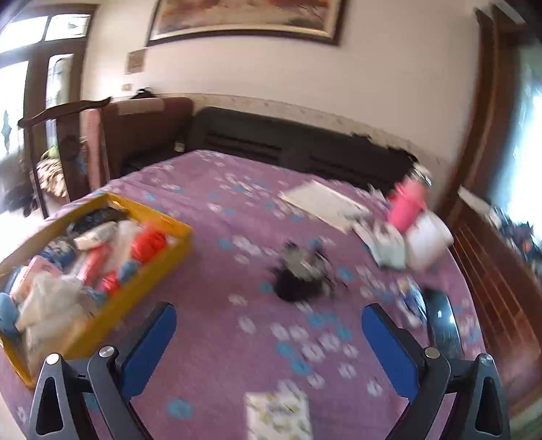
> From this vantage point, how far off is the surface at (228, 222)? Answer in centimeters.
Around 41.9 centimeters
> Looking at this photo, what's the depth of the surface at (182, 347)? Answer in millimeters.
Around 198 millimeters
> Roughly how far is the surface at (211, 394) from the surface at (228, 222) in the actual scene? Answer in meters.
Around 0.306 meters
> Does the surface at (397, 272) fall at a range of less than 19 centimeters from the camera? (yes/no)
No
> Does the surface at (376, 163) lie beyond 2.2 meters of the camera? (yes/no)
No
